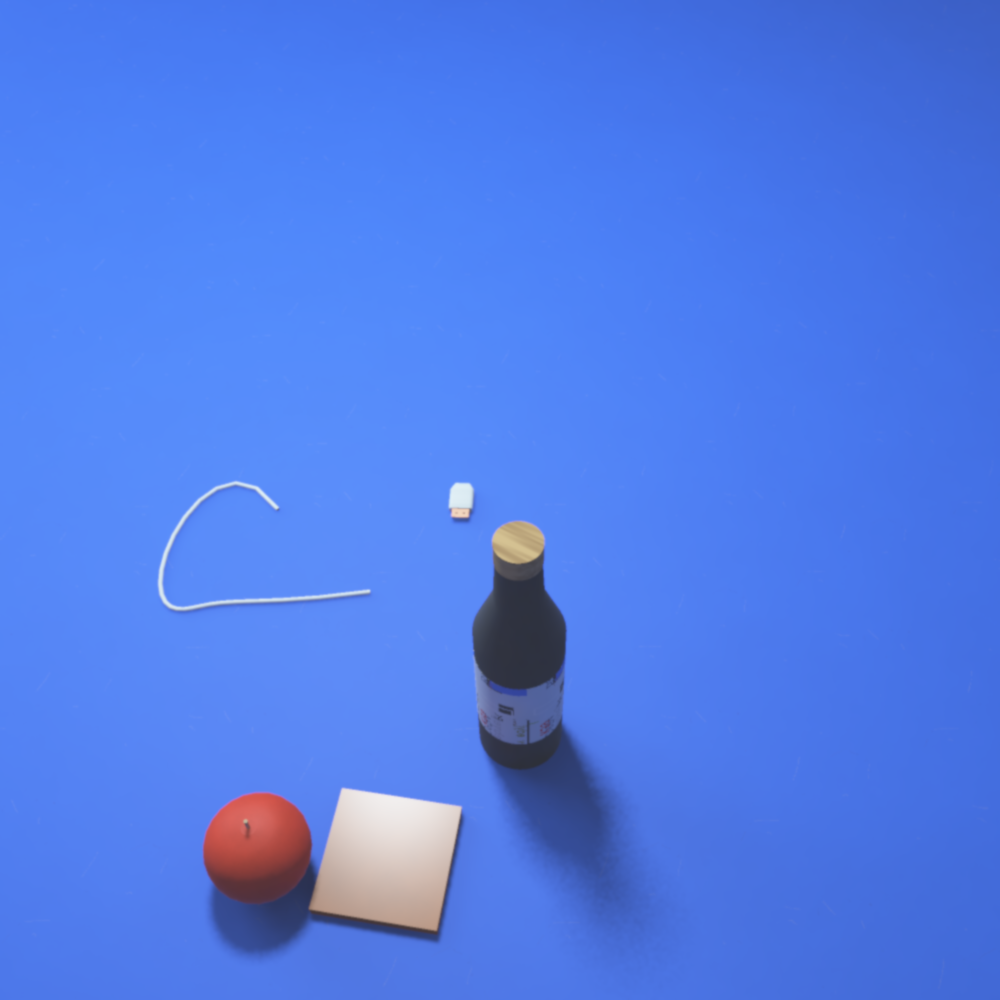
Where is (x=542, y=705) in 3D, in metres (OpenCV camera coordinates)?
(0.028, 0.134, 0.741)

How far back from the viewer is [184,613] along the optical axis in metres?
0.90

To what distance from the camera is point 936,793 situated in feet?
2.59

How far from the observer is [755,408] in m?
1.02

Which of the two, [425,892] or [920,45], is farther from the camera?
[920,45]

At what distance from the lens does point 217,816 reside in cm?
73.3

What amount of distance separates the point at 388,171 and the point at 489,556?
53.8 centimetres

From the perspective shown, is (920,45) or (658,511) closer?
(658,511)

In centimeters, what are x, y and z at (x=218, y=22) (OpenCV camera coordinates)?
(-36.2, -61.5, 146.3)

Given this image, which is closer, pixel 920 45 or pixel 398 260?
pixel 398 260

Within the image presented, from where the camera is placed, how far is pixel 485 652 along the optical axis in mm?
704

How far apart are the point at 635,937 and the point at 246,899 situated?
25.0cm

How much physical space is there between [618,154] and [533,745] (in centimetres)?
74.5

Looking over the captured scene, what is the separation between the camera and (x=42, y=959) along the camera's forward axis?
73.2 centimetres

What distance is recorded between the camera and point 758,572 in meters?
0.91

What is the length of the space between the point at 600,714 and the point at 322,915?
0.24 metres

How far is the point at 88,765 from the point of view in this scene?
816mm

